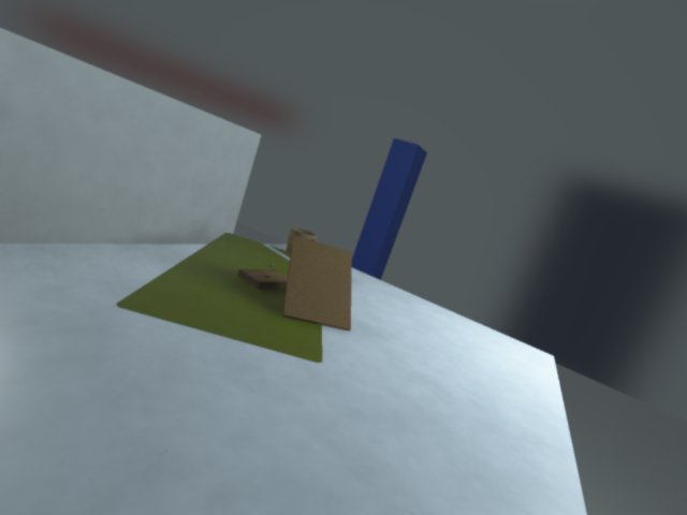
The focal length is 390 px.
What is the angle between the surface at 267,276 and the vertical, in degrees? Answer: 89°
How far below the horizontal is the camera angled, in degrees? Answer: 10°
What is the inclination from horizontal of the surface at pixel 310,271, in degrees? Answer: 40°
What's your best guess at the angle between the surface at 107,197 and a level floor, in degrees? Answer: 90°
